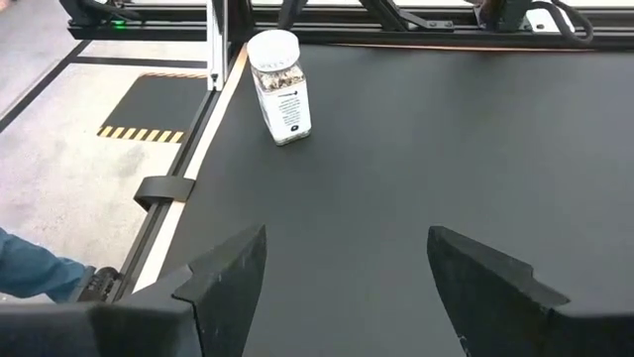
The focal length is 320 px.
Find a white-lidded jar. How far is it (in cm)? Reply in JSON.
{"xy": [273, 45], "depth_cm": 27.9}
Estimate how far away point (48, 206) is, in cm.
132.8
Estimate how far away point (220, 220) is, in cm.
30.2
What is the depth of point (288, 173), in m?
0.329
